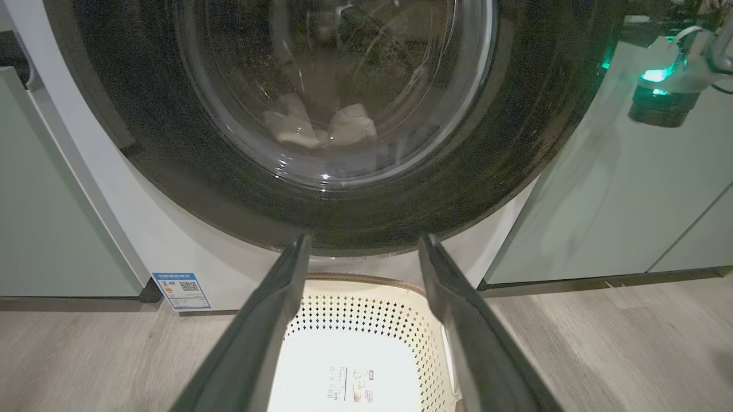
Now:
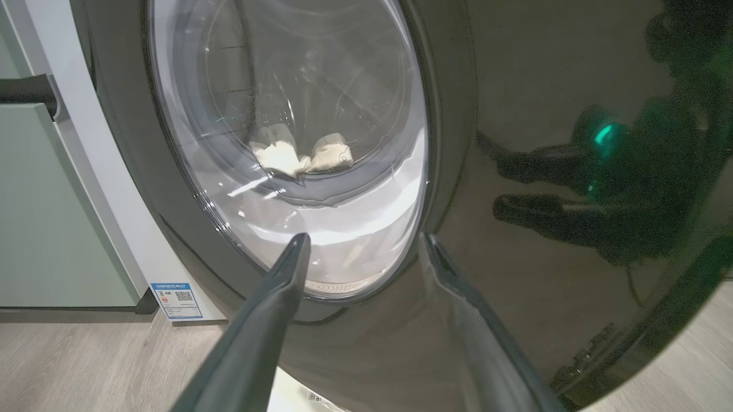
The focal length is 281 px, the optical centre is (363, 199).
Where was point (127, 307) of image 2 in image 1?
[129, 297]
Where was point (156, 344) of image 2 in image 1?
[162, 336]
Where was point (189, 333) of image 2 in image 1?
[197, 323]
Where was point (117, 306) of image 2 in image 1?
[118, 296]
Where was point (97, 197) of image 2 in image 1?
[85, 178]
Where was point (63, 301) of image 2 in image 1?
[61, 292]
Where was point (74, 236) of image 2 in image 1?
[64, 222]
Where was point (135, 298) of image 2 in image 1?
[137, 288]
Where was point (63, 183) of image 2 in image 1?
[46, 163]
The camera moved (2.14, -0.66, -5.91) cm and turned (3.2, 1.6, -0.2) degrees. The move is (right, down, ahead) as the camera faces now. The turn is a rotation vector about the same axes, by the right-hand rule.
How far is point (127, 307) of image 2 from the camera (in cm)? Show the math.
Same point in image 1: (129, 297)
Lens distortion: too large to triangulate
Estimated depth ≈ 56.4 cm
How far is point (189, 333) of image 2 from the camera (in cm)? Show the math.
Same point in image 1: (197, 323)
Lens distortion: small
Without the rotation = (197, 323) rotated by (-3.2, -1.6, 0.2) degrees = (181, 344)
Shift in y = 344 − 333 = 11 px
Pixels from centre = 344 − 199 = 145 px
Depth = (focal length × move down − pixels from centre × move ahead) ÷ shift = (281 × (-0.66) − 145 × (-5.91)) ÷ 11 = (-185.46 − (-856.95)) ÷ 11 = 671.49 ÷ 11 = 61.0 cm
